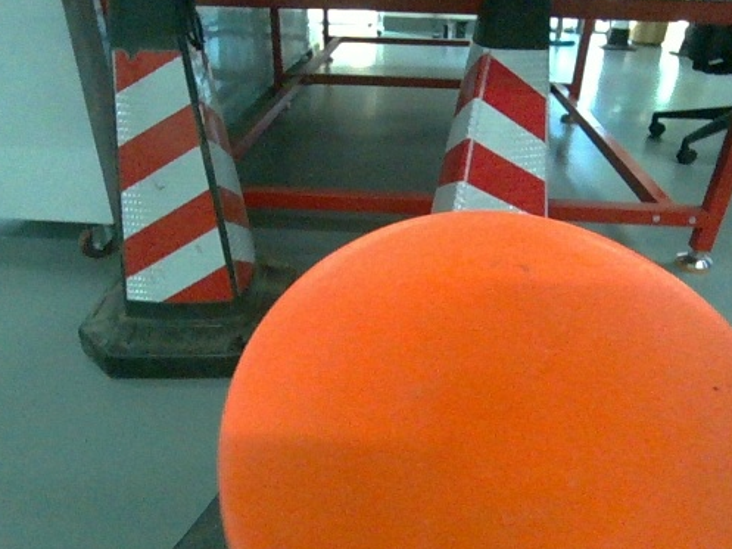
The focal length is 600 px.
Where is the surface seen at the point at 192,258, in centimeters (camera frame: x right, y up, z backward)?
(-28.8, 2.6, -99.7)

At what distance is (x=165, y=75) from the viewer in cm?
88.6

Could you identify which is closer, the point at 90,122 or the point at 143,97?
the point at 143,97

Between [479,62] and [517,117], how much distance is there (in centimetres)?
10.3

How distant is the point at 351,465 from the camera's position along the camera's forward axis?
71mm

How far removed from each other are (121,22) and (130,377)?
1.809ft

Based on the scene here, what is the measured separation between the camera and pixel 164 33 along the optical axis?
34.11 inches

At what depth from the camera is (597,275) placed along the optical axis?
80mm

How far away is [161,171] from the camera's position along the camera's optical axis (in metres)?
0.938

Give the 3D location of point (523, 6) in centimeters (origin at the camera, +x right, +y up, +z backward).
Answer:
(23.2, 39.6, -88.0)

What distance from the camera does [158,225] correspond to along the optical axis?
97.1 cm

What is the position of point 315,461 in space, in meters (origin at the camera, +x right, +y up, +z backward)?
(-0.006, -0.023, -0.072)

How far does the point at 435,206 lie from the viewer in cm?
110.6

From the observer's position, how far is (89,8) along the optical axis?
1125 mm

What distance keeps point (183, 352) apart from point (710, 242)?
116.9 cm

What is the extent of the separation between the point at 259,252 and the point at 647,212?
898mm

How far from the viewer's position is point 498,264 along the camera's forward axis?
0.271 feet
